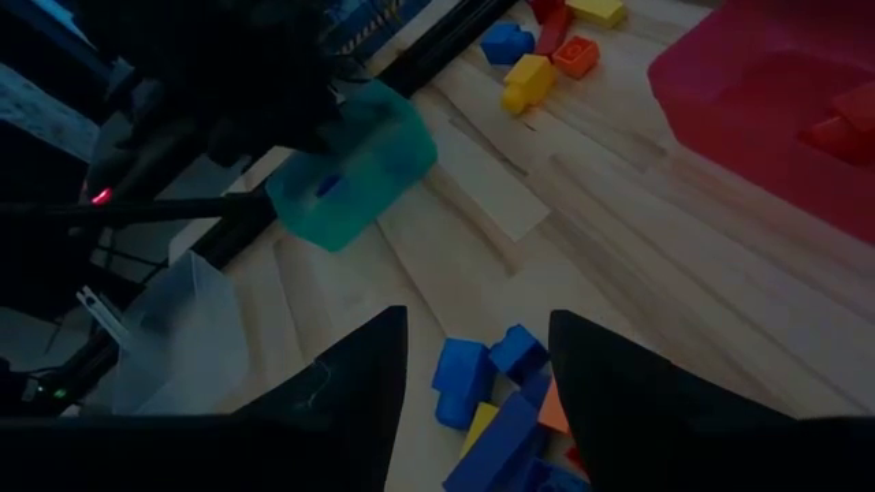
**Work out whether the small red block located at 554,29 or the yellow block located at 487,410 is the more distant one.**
The small red block.

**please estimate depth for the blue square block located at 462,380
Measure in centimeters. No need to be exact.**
Approximately 30 centimeters.

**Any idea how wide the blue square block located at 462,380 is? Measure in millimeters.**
Approximately 41 millimeters.

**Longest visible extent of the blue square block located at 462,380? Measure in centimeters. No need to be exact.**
Approximately 6 centimeters.

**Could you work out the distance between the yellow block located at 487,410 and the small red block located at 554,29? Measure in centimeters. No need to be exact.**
Approximately 40 centimeters.

